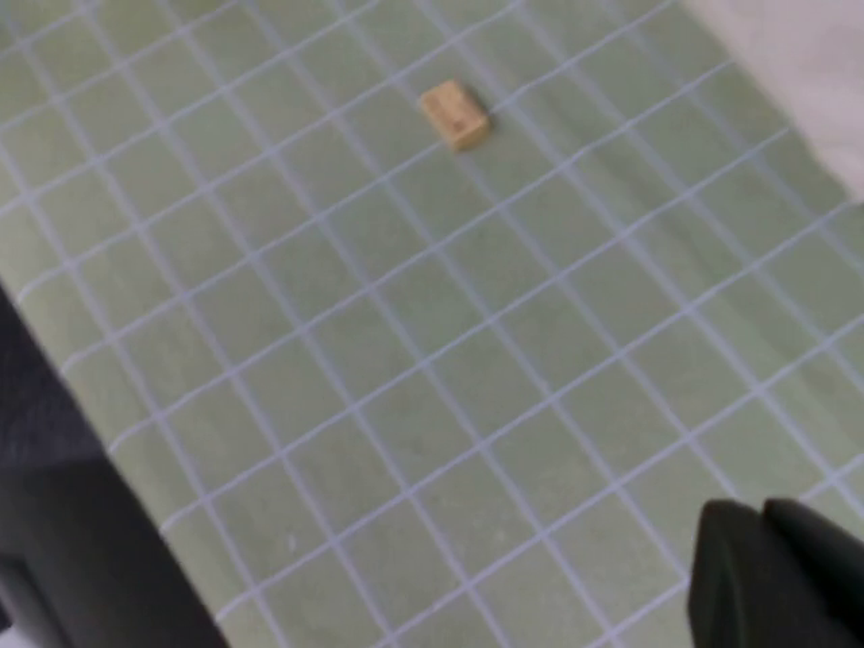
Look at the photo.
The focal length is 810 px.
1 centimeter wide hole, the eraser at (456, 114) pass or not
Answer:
no
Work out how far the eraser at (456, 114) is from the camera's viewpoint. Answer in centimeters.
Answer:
42.3 centimeters
